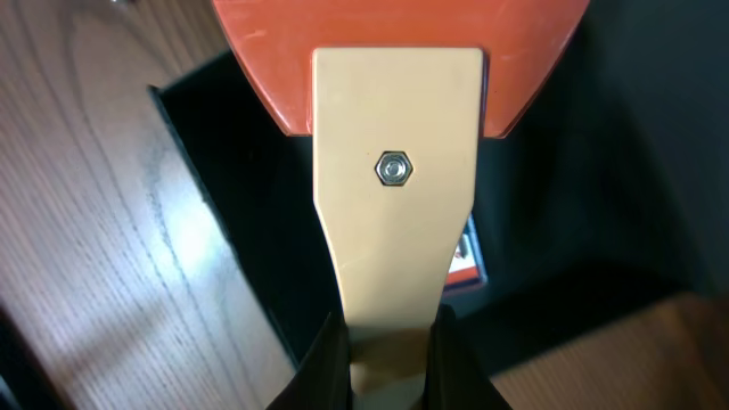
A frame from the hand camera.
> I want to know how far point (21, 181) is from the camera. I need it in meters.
about 0.258 metres
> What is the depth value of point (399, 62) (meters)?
about 0.072 metres
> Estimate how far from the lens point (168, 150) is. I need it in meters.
about 0.253 metres
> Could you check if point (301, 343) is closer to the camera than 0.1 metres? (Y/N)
N
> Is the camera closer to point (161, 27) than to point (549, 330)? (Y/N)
N
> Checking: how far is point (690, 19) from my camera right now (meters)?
about 0.178 metres
